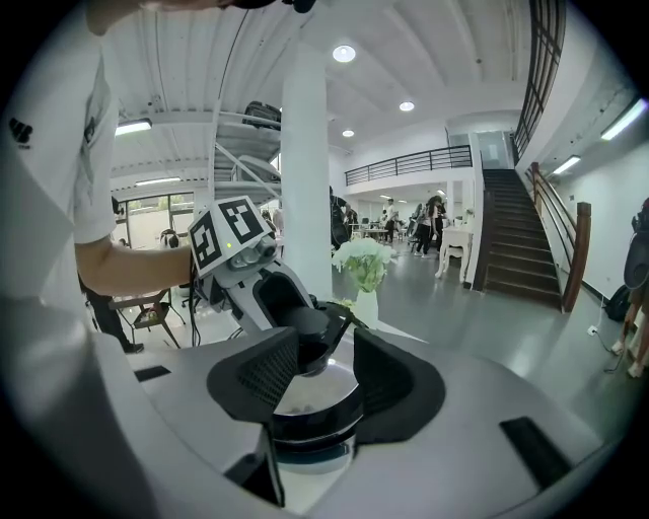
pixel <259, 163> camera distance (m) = 1.013
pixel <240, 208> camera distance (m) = 0.173
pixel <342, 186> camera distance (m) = 7.435
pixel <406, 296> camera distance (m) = 1.821
